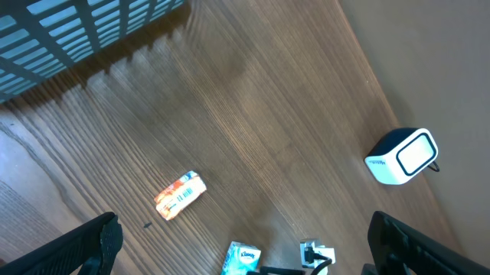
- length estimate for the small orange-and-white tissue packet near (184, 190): 7.2 cm
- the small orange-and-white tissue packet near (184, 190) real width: 3.7 cm
